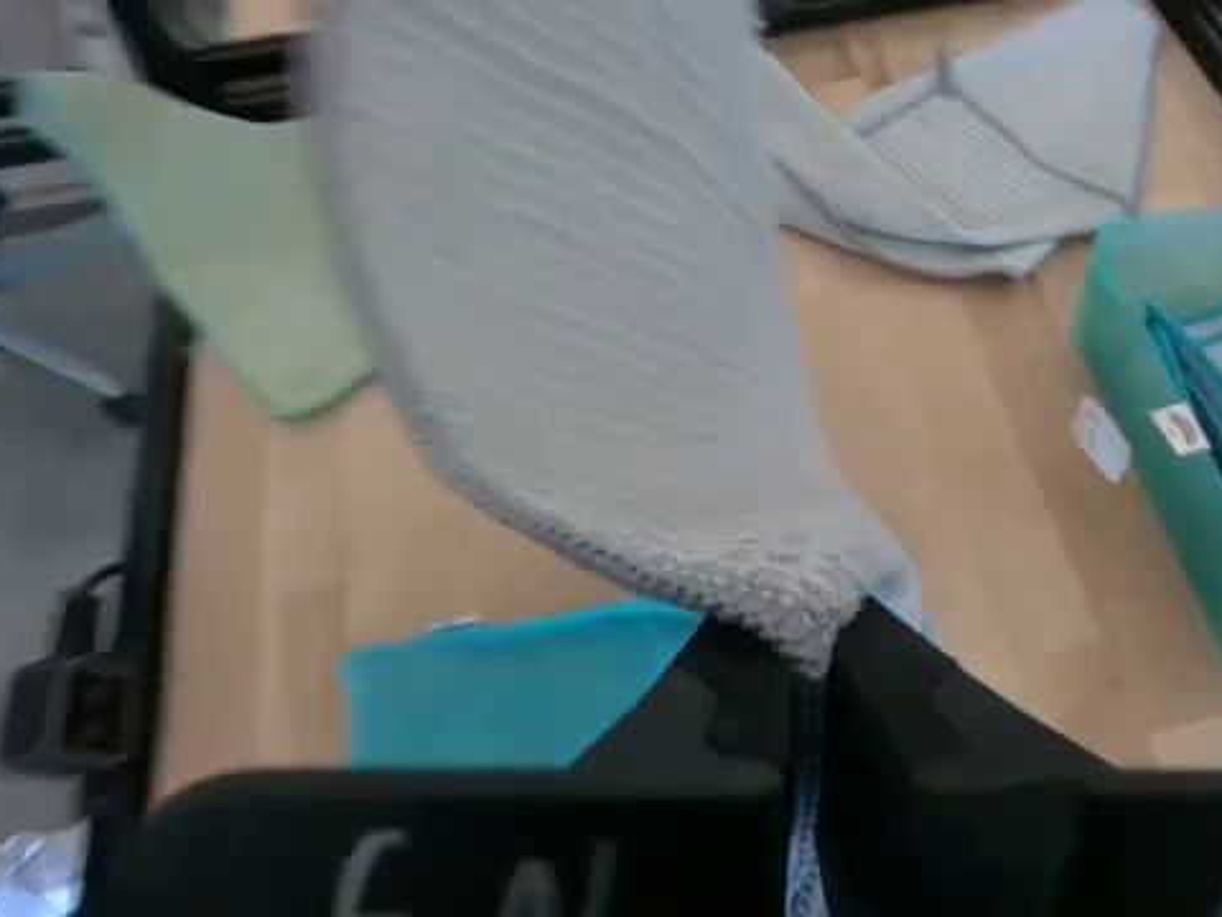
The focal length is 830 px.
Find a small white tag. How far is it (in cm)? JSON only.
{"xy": [1101, 436], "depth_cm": 41.0}
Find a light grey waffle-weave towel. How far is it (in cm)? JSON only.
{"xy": [981, 164], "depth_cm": 55.1}
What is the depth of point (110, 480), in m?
1.484
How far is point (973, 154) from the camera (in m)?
0.556
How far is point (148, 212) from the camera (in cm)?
52.8
